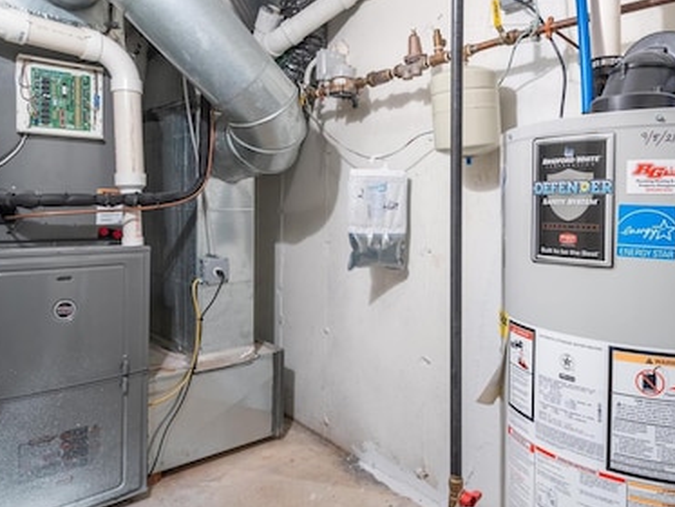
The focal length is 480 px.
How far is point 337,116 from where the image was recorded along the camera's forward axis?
2172 mm

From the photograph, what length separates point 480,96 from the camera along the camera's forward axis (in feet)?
4.35

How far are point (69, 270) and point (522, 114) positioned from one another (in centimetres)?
156

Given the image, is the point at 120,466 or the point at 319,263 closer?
the point at 120,466

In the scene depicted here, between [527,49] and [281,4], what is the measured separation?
1218mm

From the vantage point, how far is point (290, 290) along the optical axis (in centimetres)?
256

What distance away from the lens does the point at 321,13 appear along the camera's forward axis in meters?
1.88

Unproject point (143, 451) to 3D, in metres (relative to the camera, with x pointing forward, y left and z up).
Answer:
(1.90, 0.69, -0.71)

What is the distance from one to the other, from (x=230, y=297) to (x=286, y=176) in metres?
0.71

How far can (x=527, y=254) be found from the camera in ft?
2.68

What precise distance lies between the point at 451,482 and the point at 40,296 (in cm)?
137

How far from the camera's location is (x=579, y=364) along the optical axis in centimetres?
74

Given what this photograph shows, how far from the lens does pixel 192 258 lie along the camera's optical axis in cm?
215

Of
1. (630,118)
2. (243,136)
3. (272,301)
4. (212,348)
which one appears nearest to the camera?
(630,118)

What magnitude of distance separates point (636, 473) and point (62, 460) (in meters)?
1.74

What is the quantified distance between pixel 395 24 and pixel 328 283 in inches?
46.5

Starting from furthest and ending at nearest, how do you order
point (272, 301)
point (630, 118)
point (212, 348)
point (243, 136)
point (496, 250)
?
point (272, 301)
point (212, 348)
point (243, 136)
point (496, 250)
point (630, 118)

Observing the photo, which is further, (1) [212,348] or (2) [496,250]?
(1) [212,348]

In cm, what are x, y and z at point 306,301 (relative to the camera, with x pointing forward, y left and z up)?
(245, 14, -22)

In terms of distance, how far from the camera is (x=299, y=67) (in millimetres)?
2117

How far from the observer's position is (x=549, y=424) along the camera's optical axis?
2.56 ft

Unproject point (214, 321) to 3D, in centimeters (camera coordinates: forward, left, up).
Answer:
(218, 52, -28)

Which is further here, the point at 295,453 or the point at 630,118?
the point at 295,453
